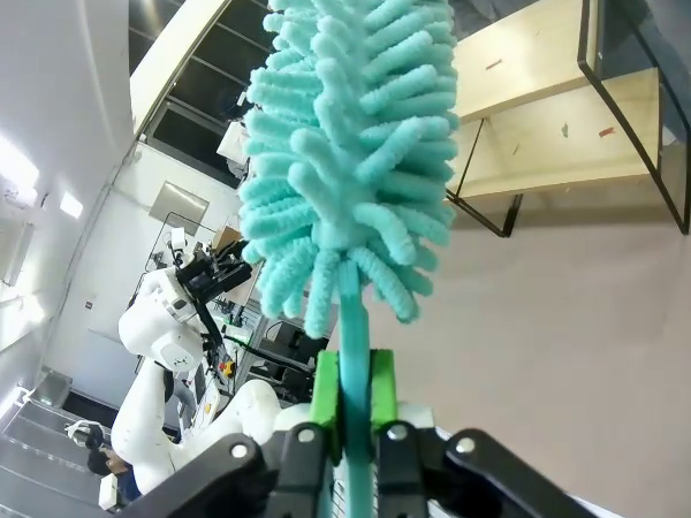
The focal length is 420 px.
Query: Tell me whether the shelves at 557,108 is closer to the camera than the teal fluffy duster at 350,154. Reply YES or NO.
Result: NO
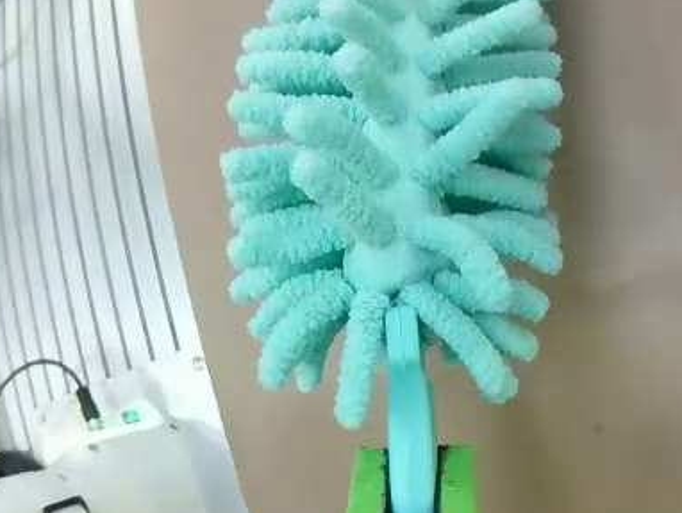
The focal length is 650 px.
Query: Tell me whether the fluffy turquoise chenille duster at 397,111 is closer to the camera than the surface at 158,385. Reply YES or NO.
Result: YES
